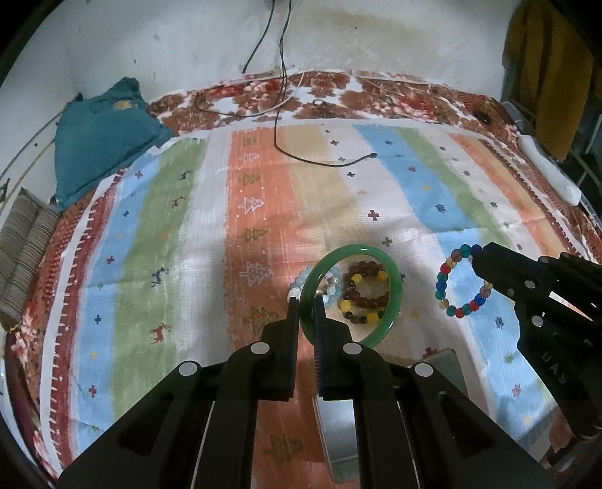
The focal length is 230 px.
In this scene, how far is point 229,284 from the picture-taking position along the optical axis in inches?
11.08

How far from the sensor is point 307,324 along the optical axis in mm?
116

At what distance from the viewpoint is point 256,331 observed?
0.246 m

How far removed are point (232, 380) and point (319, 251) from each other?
26.6cm

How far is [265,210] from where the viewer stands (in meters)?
0.361

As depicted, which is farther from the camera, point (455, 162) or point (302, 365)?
point (455, 162)

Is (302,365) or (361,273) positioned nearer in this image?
(302,365)

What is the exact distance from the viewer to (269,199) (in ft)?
1.230

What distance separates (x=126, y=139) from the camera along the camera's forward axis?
44.9 cm

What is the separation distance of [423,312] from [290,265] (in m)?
0.187

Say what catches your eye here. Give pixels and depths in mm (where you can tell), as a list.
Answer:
- striped cloth (414,181): 414 mm
- green bangle (393,290)
- teal cushion (102,135)
- black cable (335,165)
- striped pillow (23,256)

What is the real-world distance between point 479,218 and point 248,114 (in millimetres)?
639

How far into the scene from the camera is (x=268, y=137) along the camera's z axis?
0.492 metres

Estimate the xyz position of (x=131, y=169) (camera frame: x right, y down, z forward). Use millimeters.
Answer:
(-419, -192, 421)

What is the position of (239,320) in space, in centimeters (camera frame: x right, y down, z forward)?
(-7.6, 8.4, 25.3)

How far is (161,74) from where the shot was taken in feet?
1.886

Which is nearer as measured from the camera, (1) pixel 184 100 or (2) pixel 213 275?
(2) pixel 213 275

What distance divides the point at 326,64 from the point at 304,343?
0.928 metres
